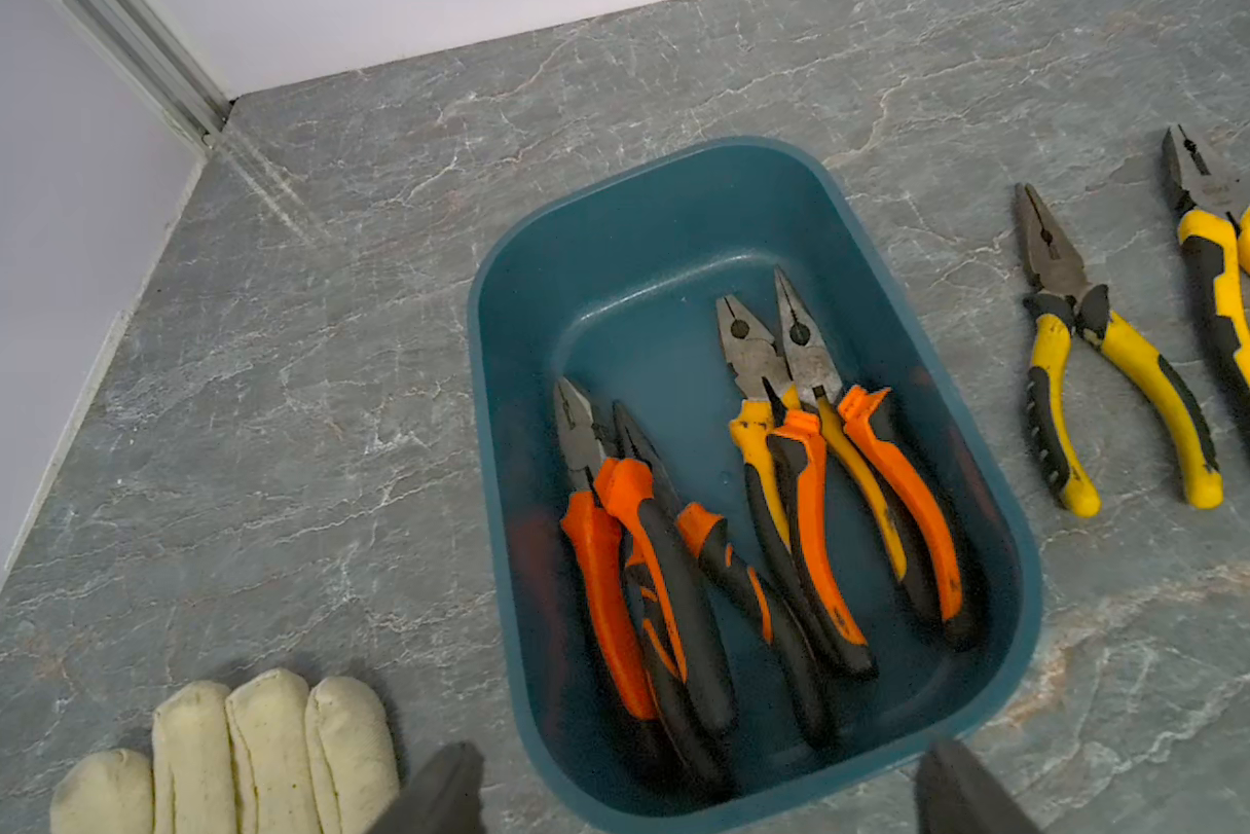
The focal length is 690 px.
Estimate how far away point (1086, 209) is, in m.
0.334
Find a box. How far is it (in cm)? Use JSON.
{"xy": [627, 251], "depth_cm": 34.4}
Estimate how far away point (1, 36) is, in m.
0.450
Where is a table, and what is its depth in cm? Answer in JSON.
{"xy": [1183, 740], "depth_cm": 22.7}
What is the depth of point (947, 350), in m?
0.313
